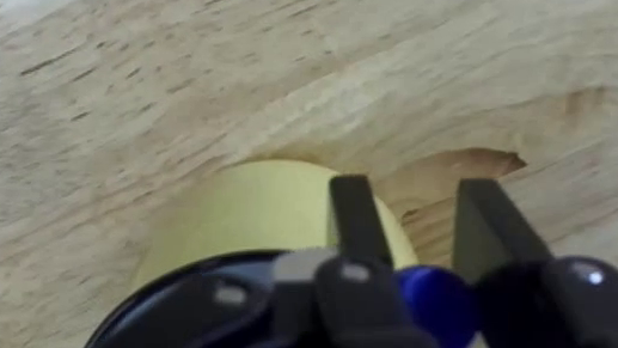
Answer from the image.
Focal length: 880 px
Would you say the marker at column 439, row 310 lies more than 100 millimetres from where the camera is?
yes

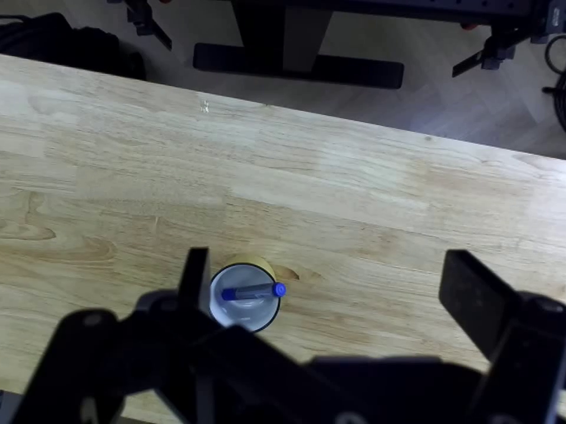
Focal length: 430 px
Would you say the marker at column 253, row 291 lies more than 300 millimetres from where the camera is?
yes

